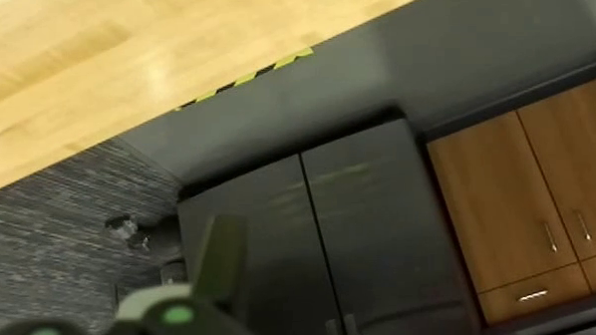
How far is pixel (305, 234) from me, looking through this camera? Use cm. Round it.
270

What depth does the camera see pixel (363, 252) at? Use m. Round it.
2.56

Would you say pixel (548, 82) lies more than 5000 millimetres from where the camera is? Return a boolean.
False

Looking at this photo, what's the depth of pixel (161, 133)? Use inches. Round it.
100

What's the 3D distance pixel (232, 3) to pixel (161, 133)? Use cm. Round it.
207

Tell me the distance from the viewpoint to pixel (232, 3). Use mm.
518

